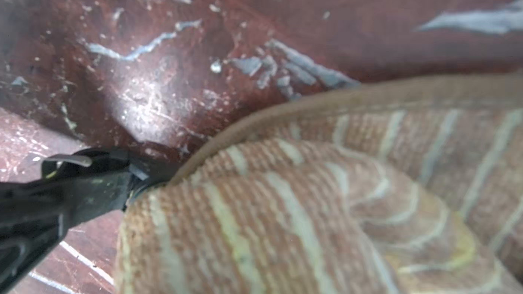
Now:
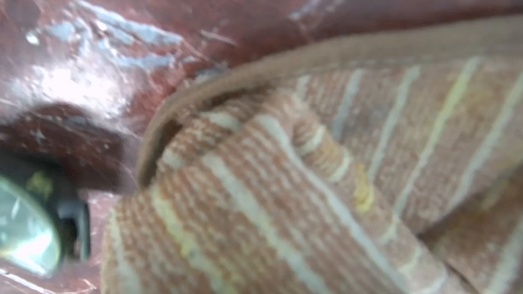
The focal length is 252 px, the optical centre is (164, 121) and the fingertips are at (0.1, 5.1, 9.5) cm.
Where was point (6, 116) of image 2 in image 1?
[160, 128]
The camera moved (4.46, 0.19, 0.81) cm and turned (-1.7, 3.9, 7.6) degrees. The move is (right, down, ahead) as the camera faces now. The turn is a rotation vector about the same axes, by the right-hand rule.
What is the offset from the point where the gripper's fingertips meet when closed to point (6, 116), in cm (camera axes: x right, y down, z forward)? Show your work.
Same point in image 1: (160, 128)
Lens distortion: small
With the camera's turn undone = (160, 128) rotated by (1.7, -3.9, -7.6) degrees = (143, 122)
Parallax in x = 143 - 6 = 137 px
Pixels from centre = 143 - 164 = -21 px
Depth = (focal length × move right - pixels from centre × move ahead) / parallax = (252 × 4.46 - (-21) × 0.81) / 137 = (1123.92 - (-17.01)) / 137 = 1140.93 / 137 = 8.3 cm
Right of the camera = (x - centre x) × depth / focal length = (6 - 164) × 8.3 / 252 = -5.2 cm
Down from the camera = (y - centre y) × depth / focal length = (116 - 121) × 8.3 / 252 = -0.2 cm
Offset = (right, down, depth) - fingertips = (-5.2, -0.2, 8.3) - (0.1, 5.1, 9.5) = (-5.3, -5.3, -1.2) cm
Between the fingers? no
